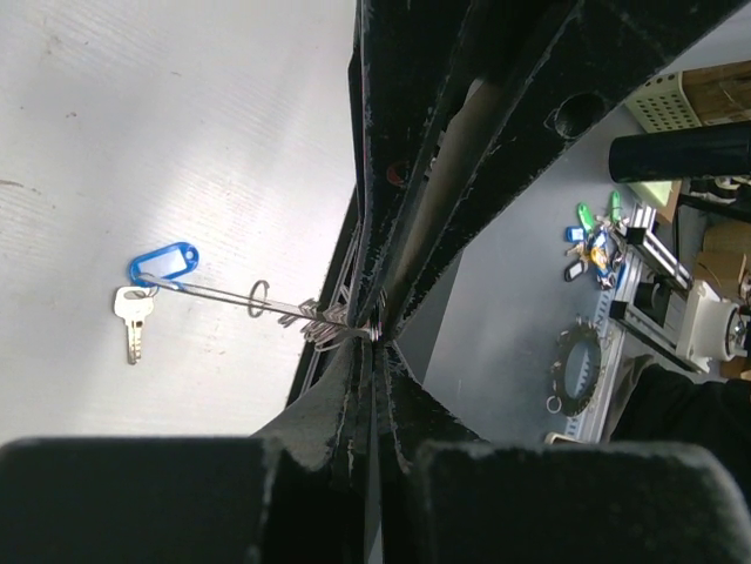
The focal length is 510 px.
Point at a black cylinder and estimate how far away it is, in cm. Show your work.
Pixel: (748, 147)
Opposite edges: (699, 128), (705, 177)
Size in the image = √((705 - 699)² + (177 - 128)²) = 49 px
Real size ≈ 6.7 cm
Distance from the camera = focal length · real size / size in the image = 510 · 6.7 / 49 = 69.7 cm
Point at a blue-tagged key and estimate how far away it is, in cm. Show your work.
Pixel: (167, 263)
Opposite edges: (131, 276), (198, 252)
Size in the image = √((198 - 131)² + (276 - 252)²) = 71 px
Real size ≈ 4.8 cm
Distance from the camera = focal length · real size / size in the image = 510 · 4.8 / 71 = 34.5 cm
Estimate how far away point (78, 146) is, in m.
0.315
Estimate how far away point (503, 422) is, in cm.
64.5
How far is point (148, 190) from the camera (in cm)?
34.5
